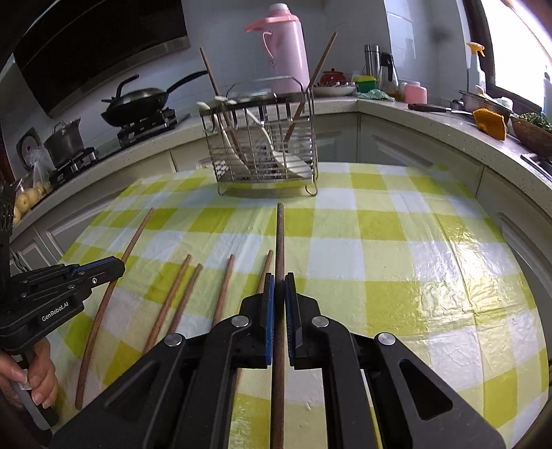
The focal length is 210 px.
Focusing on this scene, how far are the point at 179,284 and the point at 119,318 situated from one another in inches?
3.55

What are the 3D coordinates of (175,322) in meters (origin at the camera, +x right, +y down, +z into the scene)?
(-0.096, 0.089, 0.170)

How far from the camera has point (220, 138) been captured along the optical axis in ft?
0.894

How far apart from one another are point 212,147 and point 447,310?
0.353 m

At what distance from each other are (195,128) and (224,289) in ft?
1.498

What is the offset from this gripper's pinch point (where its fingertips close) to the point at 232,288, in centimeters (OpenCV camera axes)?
(-4.6, 2.3, 7.1)

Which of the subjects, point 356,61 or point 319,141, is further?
point 356,61

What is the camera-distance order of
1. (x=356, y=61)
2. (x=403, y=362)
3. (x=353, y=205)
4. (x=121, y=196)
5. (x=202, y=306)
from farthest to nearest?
(x=356, y=61) → (x=121, y=196) → (x=353, y=205) → (x=202, y=306) → (x=403, y=362)

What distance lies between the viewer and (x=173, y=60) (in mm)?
728

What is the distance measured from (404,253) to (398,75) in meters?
0.811

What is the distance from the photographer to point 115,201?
0.433m

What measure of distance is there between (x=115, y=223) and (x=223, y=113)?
310 millimetres

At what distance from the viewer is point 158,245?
267mm

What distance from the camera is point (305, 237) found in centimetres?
24.5

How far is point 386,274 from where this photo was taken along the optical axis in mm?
187

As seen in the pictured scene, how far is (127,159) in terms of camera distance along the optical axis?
0.461 m

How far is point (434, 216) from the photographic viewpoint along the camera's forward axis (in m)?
0.239

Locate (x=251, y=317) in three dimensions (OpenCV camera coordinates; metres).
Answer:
(-0.010, 0.036, 0.080)

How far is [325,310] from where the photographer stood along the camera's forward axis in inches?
6.67

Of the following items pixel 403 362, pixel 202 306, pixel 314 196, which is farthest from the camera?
pixel 314 196

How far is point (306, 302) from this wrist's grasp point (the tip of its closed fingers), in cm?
4.1

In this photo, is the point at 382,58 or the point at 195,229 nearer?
the point at 195,229

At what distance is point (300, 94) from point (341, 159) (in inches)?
20.33

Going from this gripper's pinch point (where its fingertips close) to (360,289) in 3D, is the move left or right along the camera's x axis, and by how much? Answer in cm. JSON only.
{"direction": "right", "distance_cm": 7.4}

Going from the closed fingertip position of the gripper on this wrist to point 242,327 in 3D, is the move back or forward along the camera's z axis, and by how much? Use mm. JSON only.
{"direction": "back", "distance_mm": 57}

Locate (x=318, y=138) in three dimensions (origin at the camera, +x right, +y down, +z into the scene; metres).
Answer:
(0.130, -0.284, 0.628)
